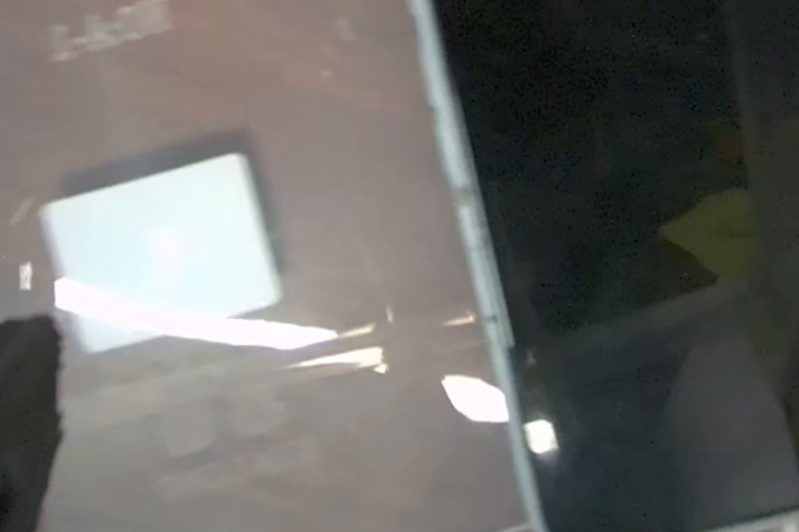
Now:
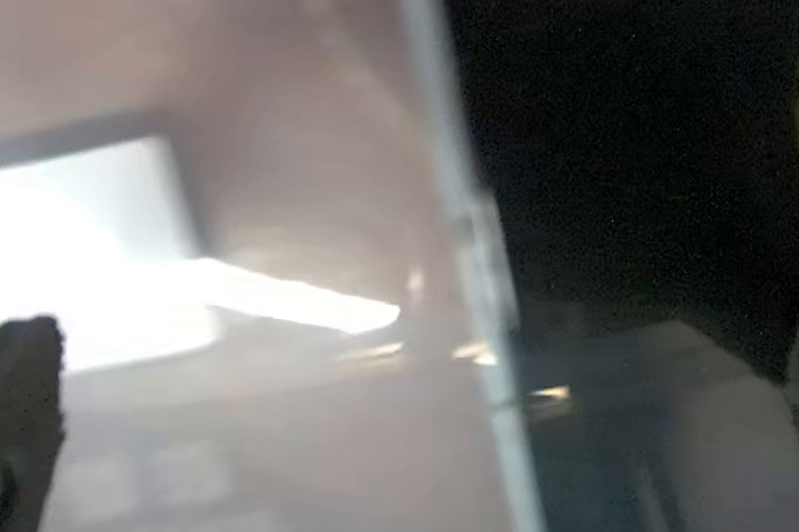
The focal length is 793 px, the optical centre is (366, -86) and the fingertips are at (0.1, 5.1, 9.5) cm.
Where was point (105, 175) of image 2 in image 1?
[199, 184]
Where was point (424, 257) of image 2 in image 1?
[421, 234]
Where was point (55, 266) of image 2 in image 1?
[161, 251]
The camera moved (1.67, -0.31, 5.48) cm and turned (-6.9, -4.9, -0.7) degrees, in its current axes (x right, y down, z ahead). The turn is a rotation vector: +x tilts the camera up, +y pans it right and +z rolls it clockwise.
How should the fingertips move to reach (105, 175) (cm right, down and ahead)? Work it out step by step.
Match in image 1: (199, 184)
Lens distortion: small
With the camera's turn undone = (199, 184) rotated by (6.9, 4.9, 0.7) degrees = (270, 77)
Parallax in x = 270 - 105 = 165 px
Pixels from centre = 270 - 366 = -96 px
Depth = (focal length * move right - pixels from centre * move ahead) / parallax = (793 * 1.67 - (-96) * 5.48) / 165 = (1324.31 - (-526.08)) / 165 = 1850.39 / 165 = 11.2 cm
Right of the camera ~ -3.7 cm
Down from the camera ~ 3.5 cm
Offset = (right, down, depth) - fingertips = (-3.7, 3.5, 11.2) - (0.1, 5.1, 9.5) = (-3.8, -1.6, 1.7) cm
Between the fingers? no
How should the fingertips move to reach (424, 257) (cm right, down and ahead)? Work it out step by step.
Match in image 1: (421, 234)
Lens distortion: small
With the camera's turn undone = (421, 234) rotated by (6.9, 4.9, 0.7) degrees = (483, 131)
Parallax in y = 131 - 257 = -126 px
Pixels from centre = 131 - (-86) = 217 px
Depth = (focal length * move down - pixels from centre * move ahead) / parallax = (793 * (-0.31) - 217 * 5.48) / (-126) = (-245.83 - 1189.16) / (-126) = -1434.99 / (-126) = 11.4 cm
Right of the camera ~ 0.8 cm
Down from the camera ~ 4.6 cm
Offset = (right, down, depth) - fingertips = (0.8, 4.6, 11.4) - (0.1, 5.1, 9.5) = (0.7, -0.5, 1.9) cm
Between the fingers? no
